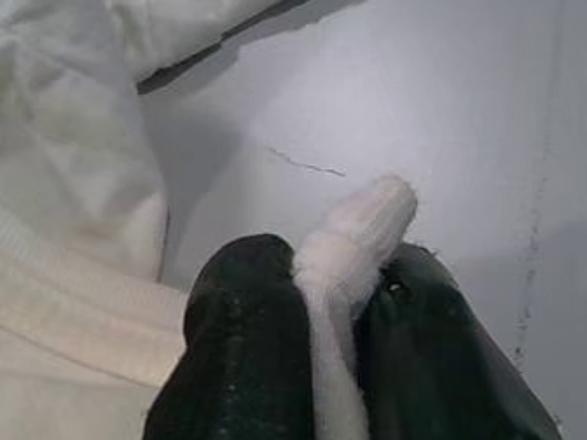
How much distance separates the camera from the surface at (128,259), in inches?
Estimated at 5.3in.

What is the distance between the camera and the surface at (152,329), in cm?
Depth: 11.8cm.

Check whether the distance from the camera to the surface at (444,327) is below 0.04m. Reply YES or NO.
NO

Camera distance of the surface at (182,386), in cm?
Somewhere near 6.6cm.

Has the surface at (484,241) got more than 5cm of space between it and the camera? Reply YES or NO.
YES

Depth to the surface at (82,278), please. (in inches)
Approximately 4.9in.

